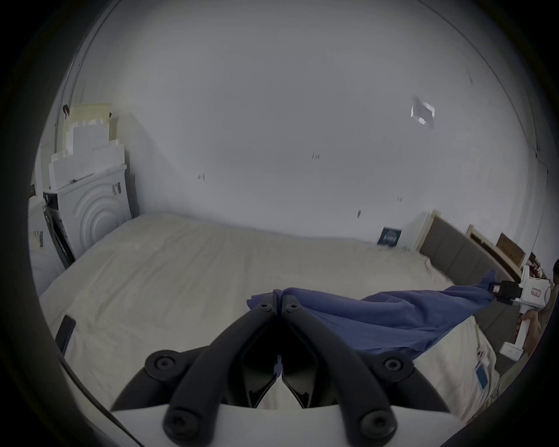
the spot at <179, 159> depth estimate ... 84.7 cm.
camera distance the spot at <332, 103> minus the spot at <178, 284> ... 20.6 cm.
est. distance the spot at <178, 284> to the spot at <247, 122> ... 81.8 cm.
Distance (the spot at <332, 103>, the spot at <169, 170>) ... 104.4 cm.
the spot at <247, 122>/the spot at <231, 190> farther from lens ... The spot at <231, 190>.
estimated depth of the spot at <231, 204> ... 95.8 cm.
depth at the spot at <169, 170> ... 87.8 cm.
